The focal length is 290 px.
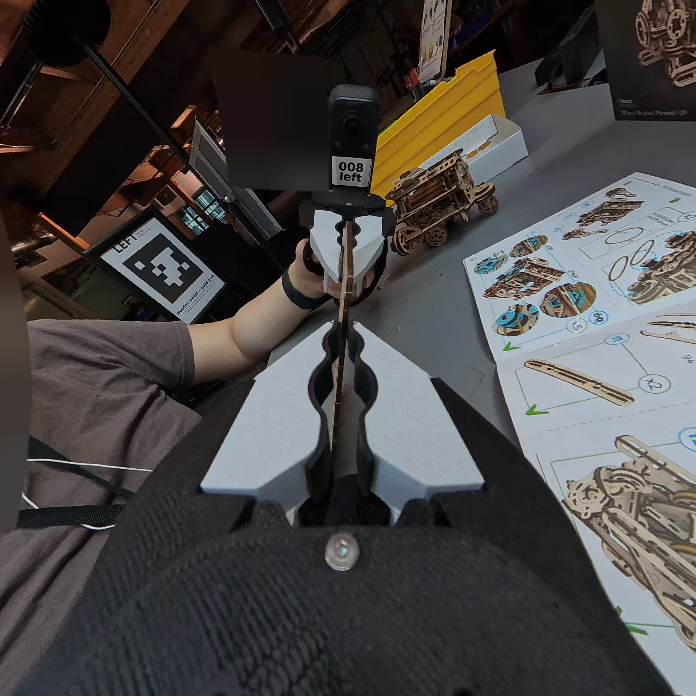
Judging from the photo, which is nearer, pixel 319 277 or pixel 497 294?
pixel 497 294

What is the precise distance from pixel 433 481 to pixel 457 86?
655mm

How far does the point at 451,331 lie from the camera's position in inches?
9.86

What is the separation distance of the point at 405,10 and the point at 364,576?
6842 mm

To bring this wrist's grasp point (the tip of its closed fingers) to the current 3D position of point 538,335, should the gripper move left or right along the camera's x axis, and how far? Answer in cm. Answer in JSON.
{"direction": "right", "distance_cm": 12.6}

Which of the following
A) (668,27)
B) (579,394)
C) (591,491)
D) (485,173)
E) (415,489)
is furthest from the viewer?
(485,173)

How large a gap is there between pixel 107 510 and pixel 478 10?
4766mm

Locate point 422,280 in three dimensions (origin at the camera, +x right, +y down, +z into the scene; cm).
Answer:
(8.6, -7.9, 33.8)

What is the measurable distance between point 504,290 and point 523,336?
0.057m

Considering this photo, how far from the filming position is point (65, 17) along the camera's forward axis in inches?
48.43

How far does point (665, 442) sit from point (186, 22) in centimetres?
594.5

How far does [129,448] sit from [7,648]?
0.159 m

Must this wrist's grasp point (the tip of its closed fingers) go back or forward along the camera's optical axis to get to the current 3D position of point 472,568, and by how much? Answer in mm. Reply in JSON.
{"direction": "back", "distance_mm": 105}

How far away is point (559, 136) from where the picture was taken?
36.7 centimetres

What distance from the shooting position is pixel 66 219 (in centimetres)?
487.2

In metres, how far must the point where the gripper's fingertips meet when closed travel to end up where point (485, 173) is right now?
0.386

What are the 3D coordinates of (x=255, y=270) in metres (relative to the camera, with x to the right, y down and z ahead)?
(-0.440, -0.365, 1.382)

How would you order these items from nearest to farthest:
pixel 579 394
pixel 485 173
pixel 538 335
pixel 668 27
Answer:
pixel 579 394, pixel 538 335, pixel 668 27, pixel 485 173

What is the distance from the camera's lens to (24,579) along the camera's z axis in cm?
22.4

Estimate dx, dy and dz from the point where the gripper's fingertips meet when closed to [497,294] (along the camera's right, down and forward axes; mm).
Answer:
(122, -30, 82)

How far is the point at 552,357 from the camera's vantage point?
6.83 inches

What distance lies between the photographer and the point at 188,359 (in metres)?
0.459

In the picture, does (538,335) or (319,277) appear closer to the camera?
(538,335)

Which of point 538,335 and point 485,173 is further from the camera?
point 485,173

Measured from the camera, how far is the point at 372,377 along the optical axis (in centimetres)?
9.7

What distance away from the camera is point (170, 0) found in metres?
3.503

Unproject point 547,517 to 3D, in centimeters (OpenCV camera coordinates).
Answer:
(4.0, 3.4, 5.9)
